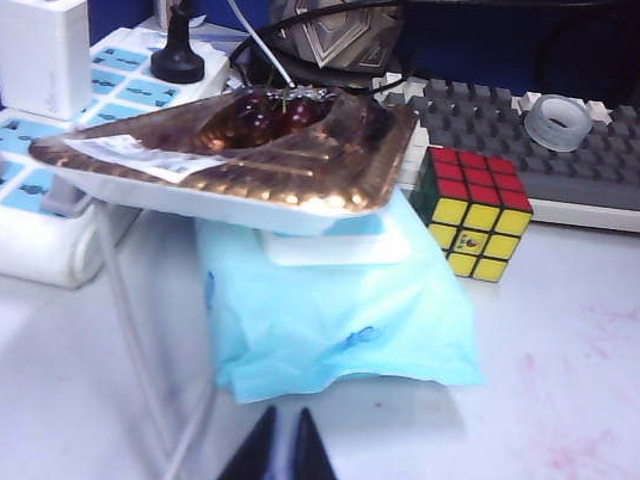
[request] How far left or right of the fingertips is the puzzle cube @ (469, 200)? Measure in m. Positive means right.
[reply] +0.081
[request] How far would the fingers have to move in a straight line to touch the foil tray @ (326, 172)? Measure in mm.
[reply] 133
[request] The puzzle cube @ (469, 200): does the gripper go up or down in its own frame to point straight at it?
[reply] down
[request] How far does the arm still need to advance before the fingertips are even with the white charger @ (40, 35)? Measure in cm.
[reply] 24.1
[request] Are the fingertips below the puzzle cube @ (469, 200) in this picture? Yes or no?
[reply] Yes.
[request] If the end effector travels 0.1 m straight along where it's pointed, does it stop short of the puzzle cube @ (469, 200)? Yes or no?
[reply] Yes.
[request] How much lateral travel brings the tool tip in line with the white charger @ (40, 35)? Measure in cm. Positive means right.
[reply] -16.0
